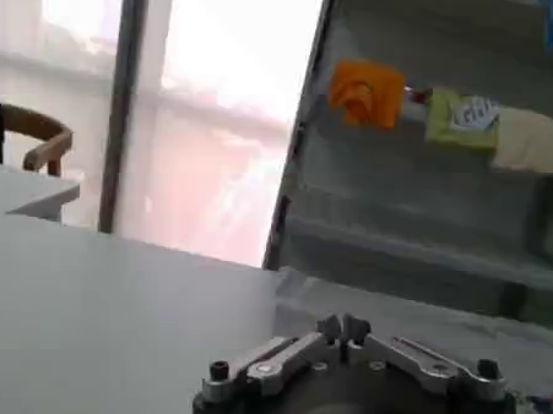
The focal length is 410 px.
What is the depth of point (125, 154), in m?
1.64
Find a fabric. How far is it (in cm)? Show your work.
Pixel: (531, 136)
Edges: (525, 171), (534, 113)
Span in pixels = √((534 − 525)² + (171 − 113)²) = 59 px
Actual span ≈ 15.3 cm
Distance = focal length × actual span ÷ span in pixels = 410 × 15.3 ÷ 59 = 106.3 cm
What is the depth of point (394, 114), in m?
1.01
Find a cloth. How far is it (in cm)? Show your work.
Pixel: (368, 85)
Edges: (330, 88), (402, 100)
Span in pixels = √((402 − 330)² + (100 − 88)²) = 73 px
Actual span ≈ 18.1 cm
Distance = focal length × actual span ÷ span in pixels = 410 × 18.1 ÷ 73 = 101.7 cm
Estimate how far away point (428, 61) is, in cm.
138.1
